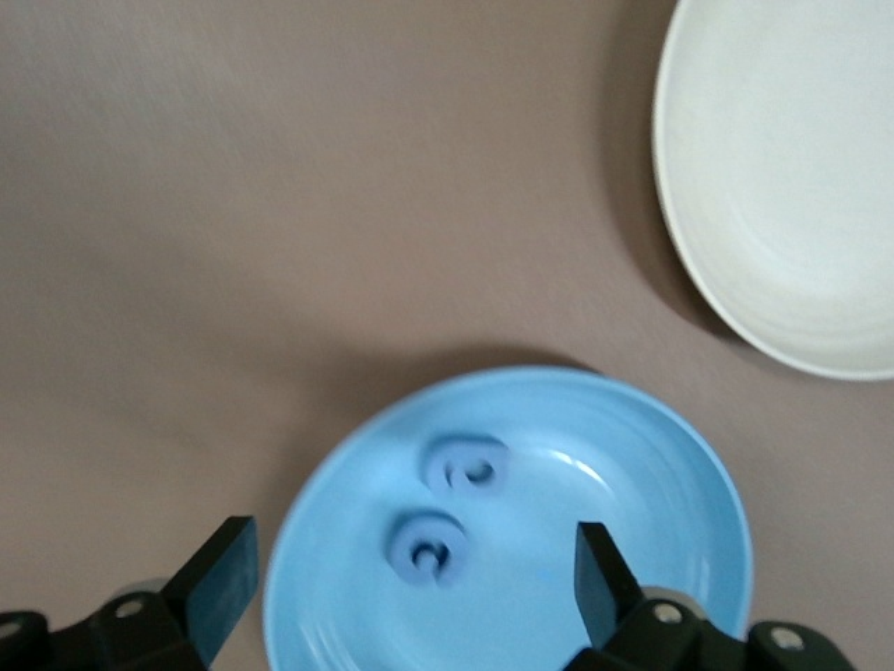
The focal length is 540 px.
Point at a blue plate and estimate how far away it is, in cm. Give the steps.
Position in the image: (597, 453)
Opposite edges: (287, 518), (745, 518)
Apparent size = 745 - 287 = 458 px
Actual size: about 18.2 cm
Distance from the camera = focal length * actual size / apparent size = 540 * 18.2 / 458 = 21.5 cm
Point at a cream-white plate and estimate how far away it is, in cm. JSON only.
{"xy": [774, 126], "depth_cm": 21.6}
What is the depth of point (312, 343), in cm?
21.2
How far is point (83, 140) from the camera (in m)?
0.189
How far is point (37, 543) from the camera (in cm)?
21.2
